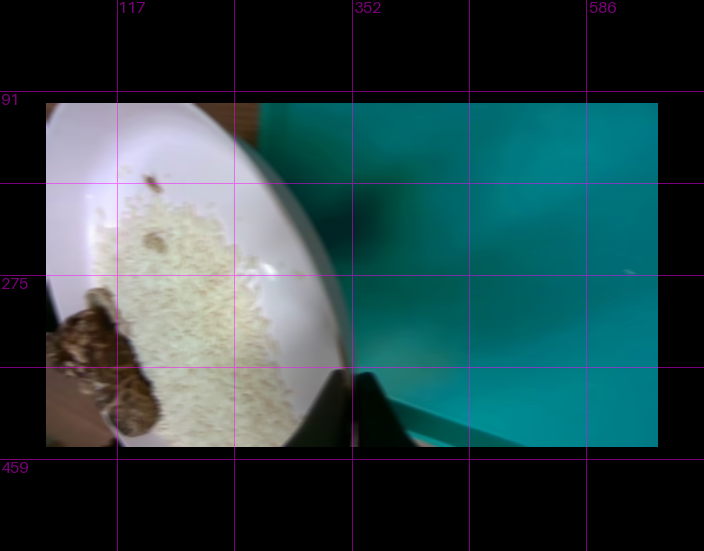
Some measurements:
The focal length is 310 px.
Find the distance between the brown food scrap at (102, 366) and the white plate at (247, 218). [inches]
4.4
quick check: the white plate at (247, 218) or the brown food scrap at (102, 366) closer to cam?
white plate
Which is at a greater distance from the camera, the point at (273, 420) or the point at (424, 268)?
point at (424, 268)
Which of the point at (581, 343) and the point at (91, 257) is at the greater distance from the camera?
point at (581, 343)
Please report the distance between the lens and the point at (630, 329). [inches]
7.4
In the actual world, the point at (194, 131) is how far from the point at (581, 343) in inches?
9.7
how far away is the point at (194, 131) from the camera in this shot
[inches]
5.0
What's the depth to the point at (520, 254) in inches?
7.6
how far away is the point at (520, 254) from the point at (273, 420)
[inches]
6.7
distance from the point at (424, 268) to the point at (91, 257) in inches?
7.6
